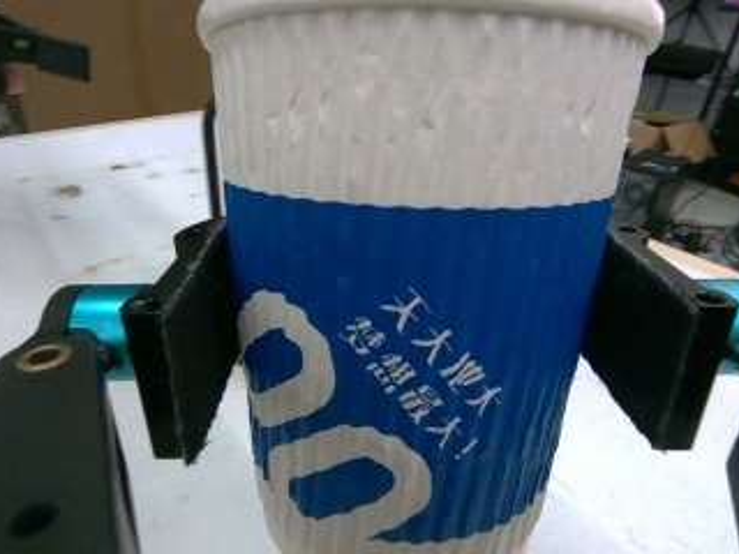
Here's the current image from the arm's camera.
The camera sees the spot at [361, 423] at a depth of 7.2 centimeters.
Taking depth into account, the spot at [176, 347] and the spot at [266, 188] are 2.5 centimeters apart.
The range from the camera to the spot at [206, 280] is 7.9 centimeters.
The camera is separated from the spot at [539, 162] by 6.2 centimeters.
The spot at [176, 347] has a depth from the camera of 6.8 centimeters.
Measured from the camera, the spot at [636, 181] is 159.9 centimeters away.
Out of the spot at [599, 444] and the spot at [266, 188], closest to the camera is the spot at [266, 188].
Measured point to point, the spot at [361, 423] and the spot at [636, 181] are 177.9 centimeters apart.
